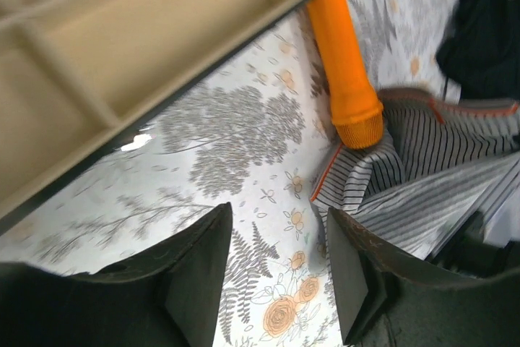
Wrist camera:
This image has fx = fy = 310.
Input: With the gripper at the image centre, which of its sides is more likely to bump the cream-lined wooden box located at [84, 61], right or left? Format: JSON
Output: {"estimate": "left"}
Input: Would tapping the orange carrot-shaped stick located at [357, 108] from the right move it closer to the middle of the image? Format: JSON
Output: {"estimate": "yes"}
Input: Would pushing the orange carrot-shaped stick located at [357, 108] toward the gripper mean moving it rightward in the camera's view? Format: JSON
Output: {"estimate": "no"}
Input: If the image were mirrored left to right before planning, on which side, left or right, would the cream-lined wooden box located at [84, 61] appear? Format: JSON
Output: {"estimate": "right"}
